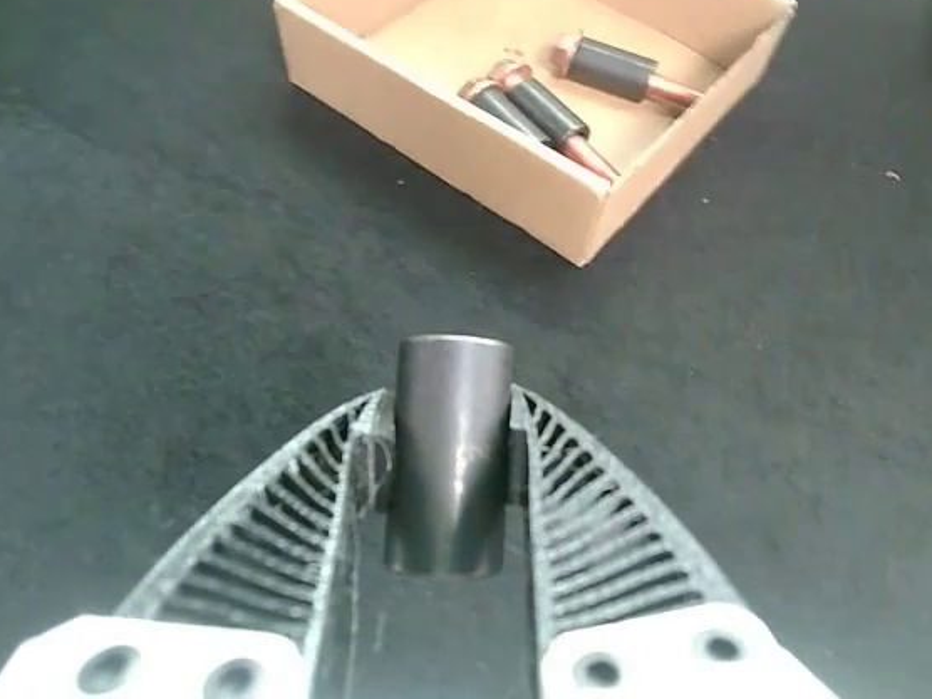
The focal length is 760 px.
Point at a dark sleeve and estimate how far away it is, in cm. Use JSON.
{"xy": [446, 466], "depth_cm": 12.1}
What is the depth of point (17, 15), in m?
0.38
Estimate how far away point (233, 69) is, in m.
0.37
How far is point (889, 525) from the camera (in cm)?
23.9
